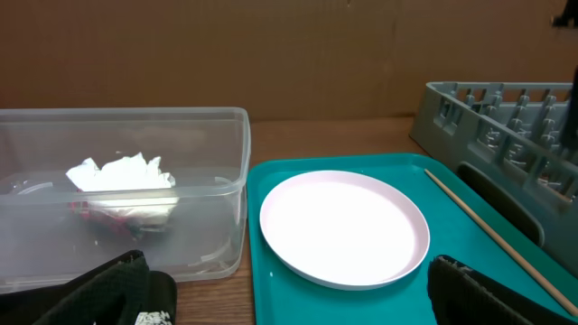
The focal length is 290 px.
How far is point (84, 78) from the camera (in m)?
0.525
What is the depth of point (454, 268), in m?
0.082
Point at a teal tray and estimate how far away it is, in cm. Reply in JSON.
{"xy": [293, 301], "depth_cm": 26.3}
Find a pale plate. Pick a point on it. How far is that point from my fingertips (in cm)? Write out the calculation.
Where the fingertips would meet: at (287, 267), depth ≈ 9.5 cm
Pale plate: at (346, 230), depth ≈ 33.7 cm
Forward = object depth - fingertip depth = 33.7 - 9.5 = 24.2 cm
Right of the fingertips ≈ 6.5 cm
Down from the fingertips ≈ 4.4 cm
Total distance = √(forward² + right² + down²) = √(24.2² + 6.5² + 4.4²) = 25.4 cm
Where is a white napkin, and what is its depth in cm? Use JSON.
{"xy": [125, 174], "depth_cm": 32.6}
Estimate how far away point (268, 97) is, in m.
0.594
